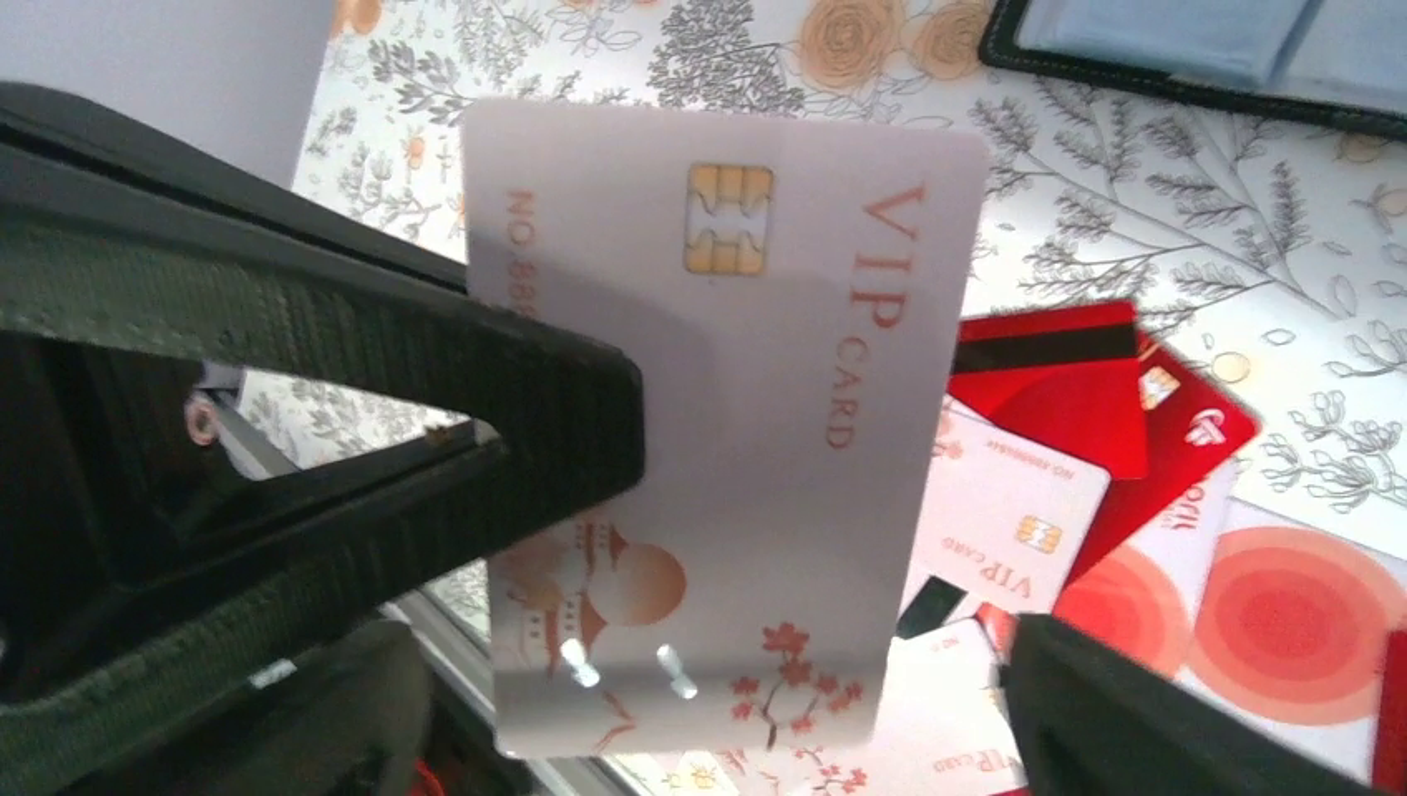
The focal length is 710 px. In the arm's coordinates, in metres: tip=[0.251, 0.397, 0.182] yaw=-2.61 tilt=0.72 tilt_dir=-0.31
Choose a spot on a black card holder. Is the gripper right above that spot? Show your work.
Black card holder: at (1004, 53)
Spot straight below the gripper: (721, 657)
Gap right in the image ≈ 0.015 m
Gap up in the image ≈ 0.157 m
Image right, in the arm's axes = (cos(yaw), sin(yaw)) = (cos(-2.61), sin(-2.61)) = (-0.862, -0.507)
Image up, in the arm's axes = (-sin(yaw), cos(yaw)) = (0.507, -0.862)
Move = gap right × image right + gap up × image up = 0.015 × (-0.862, -0.507) + 0.157 × (0.507, -0.862) = (0.067, -0.143) m
Goal = tip + move = (0.251, 0.397) + (0.067, -0.143) = (0.318, 0.254) m
Length of the move = √(0.067² + (-0.143)²) = 0.158 m
Lined up (within 0.02 m)? 0.158 ≥ 0.02, so no
